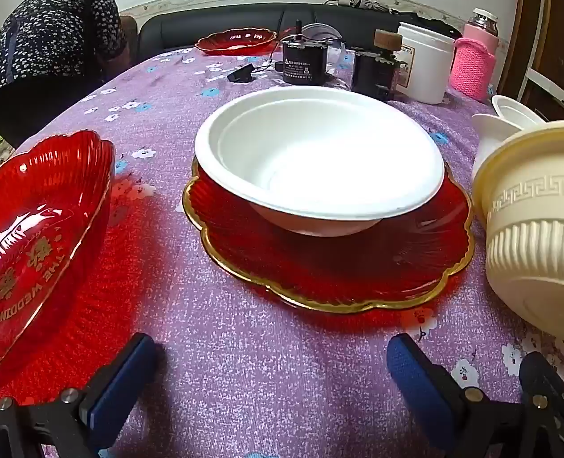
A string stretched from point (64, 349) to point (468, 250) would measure 21 centimetres.
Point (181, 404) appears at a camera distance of 9 centimetres.
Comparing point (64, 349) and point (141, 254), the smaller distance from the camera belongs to point (64, 349).
